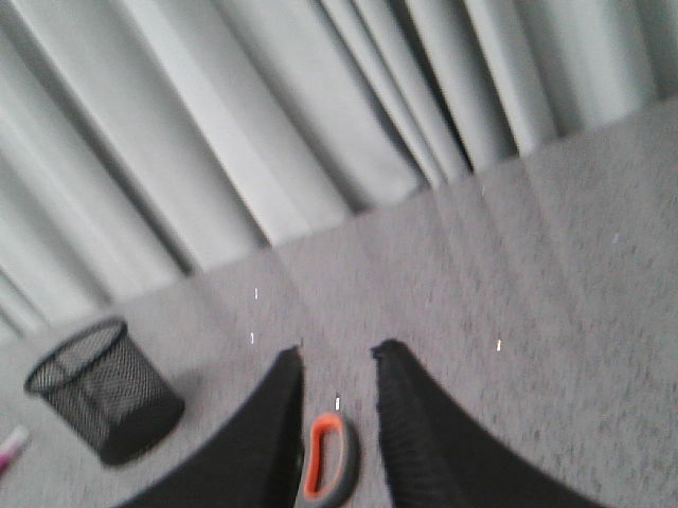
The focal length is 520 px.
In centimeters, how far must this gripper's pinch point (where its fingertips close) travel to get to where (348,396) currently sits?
27.6

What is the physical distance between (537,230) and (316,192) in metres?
0.319

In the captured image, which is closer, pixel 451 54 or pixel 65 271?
pixel 451 54

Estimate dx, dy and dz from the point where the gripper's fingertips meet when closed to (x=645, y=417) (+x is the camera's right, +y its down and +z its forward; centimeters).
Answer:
(15.2, 5.6, 14.6)

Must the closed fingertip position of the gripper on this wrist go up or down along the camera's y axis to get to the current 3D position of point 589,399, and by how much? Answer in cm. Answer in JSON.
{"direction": "down", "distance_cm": 5.4}

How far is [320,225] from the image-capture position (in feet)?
2.340

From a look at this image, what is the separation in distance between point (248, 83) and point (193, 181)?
6.13 inches

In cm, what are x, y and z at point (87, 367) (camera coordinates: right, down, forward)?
(-19.3, 9.4, 39.4)

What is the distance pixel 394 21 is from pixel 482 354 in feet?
1.406

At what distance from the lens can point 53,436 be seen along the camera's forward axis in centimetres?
53.0

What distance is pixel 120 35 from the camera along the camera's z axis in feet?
2.136

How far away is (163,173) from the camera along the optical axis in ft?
2.292

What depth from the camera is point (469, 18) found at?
61.8 centimetres

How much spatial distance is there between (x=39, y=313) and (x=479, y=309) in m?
0.756

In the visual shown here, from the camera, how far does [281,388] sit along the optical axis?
10.1cm

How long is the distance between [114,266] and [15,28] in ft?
1.120

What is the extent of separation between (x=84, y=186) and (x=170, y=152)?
136mm

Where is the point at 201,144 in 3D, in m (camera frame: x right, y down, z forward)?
(-0.193, -0.135, 0.711)

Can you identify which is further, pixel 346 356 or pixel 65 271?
pixel 65 271

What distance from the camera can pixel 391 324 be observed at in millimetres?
436

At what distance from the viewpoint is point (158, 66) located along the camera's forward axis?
0.668 meters

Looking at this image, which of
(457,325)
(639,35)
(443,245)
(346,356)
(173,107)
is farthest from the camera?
(173,107)

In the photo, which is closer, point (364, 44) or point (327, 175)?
point (364, 44)

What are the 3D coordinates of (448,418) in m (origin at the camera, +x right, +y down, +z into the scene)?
(0.016, 0.027, 0.081)

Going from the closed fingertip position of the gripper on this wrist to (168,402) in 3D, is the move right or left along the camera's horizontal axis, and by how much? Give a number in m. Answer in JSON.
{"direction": "left", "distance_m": 0.148}

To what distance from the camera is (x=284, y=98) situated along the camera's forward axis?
2.229 ft

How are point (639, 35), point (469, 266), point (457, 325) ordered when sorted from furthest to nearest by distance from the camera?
point (639, 35)
point (469, 266)
point (457, 325)
